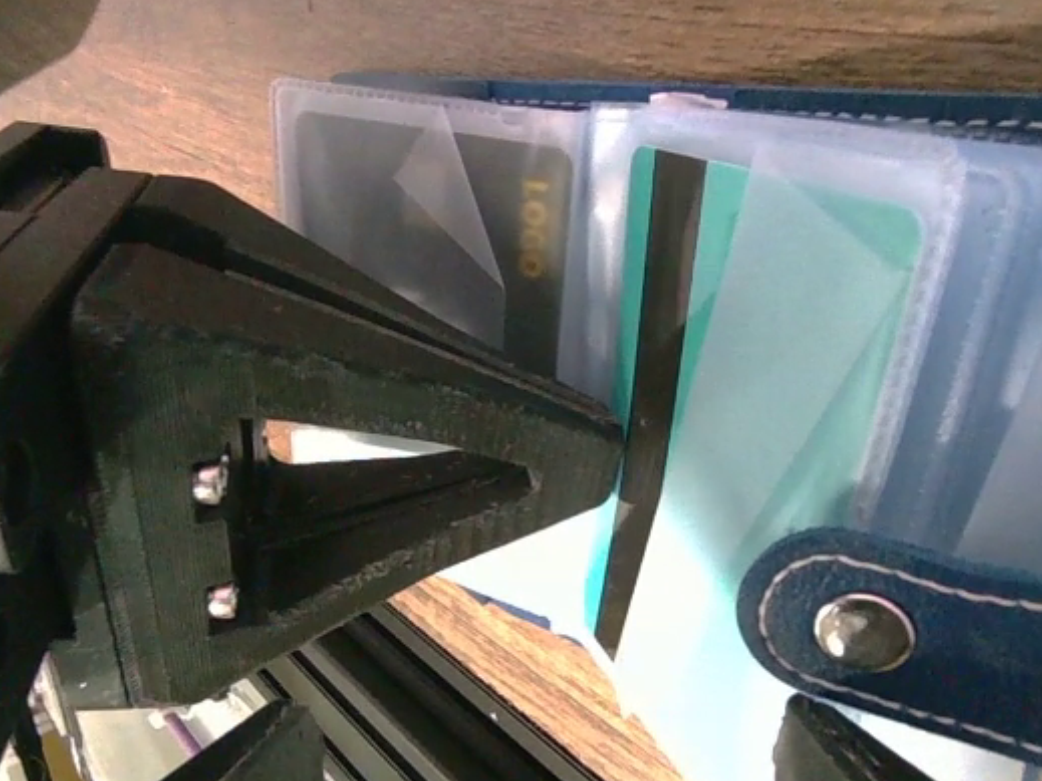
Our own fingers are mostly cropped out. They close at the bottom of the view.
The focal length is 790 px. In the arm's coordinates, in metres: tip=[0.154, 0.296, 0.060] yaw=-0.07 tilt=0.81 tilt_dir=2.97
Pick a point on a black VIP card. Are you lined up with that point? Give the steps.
Black VIP card: pixel (466, 243)
Where the gripper would land if lowered vertically: (708, 643)
Offset right in the picture ≈ -0.054 m
Offset up in the picture ≈ 0.053 m
Picture right, in the arm's axes = (cos(yaw), sin(yaw)) = (cos(-0.07), sin(-0.07)) = (0.998, -0.070)
Picture up, in the arm's axes = (-sin(yaw), cos(yaw)) = (0.070, 0.998)
Move = offset right × picture right + offset up × picture up = -0.054 × (0.998, -0.070) + 0.053 × (0.070, 0.998) = (-0.050, 0.057) m
Target = tip + move = (0.154, 0.296) + (-0.050, 0.057) = (0.104, 0.353) m
Length of the move = √((-0.050)² + 0.057²) = 0.076 m
Lined up (within 0.02 m)? 0.076 ≥ 0.02, so no
